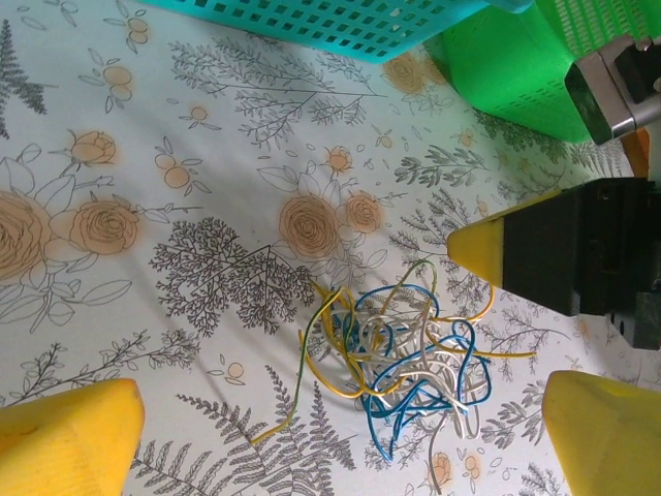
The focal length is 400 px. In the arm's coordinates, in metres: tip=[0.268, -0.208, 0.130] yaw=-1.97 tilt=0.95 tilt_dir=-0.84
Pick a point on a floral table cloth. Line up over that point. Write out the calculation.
Floral table cloth: at (208, 155)
Spot straight below the gripper: (216, 403)
Offset right in the image ≈ -0.018 m
Offset up in the image ≈ 0.127 m
Image right, in the arm's axes = (cos(yaw), sin(yaw)) = (cos(-1.97), sin(-1.97)) = (-0.389, -0.921)
Image up, in the arm's axes = (-sin(yaw), cos(yaw)) = (0.921, -0.389)
Move = offset right × image right + offset up × image up = -0.018 × (-0.389, -0.921) + 0.127 × (0.921, -0.389) = (0.124, -0.033) m
New position = tip + move = (0.268, -0.208) + (0.124, -0.033) = (0.392, -0.241) m
Distance to move = √(0.124² + (-0.033)²) = 0.128 m
Already lined up (within 0.02 m)? 0.128 ≥ 0.02, so no
